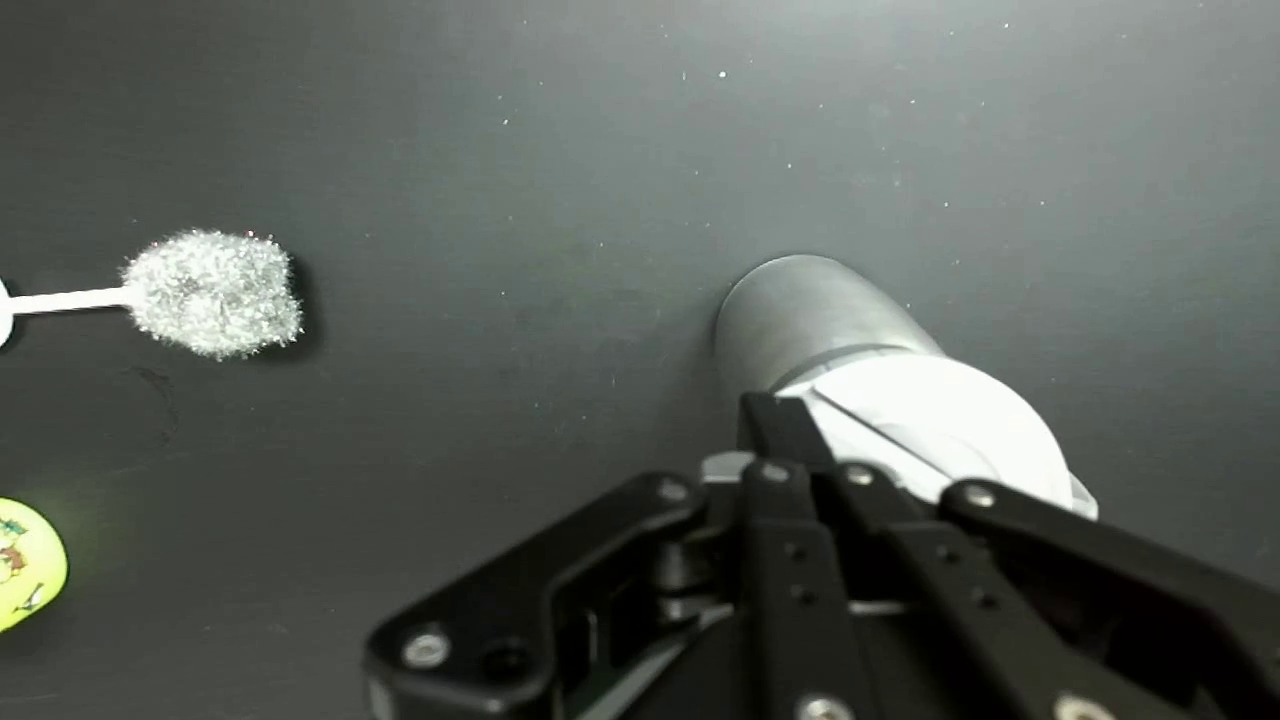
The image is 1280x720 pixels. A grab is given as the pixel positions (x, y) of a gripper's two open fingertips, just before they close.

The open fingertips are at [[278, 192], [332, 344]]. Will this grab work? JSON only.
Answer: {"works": false, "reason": "misses"}

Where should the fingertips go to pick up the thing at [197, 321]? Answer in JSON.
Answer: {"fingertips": [[206, 214], [224, 360]]}

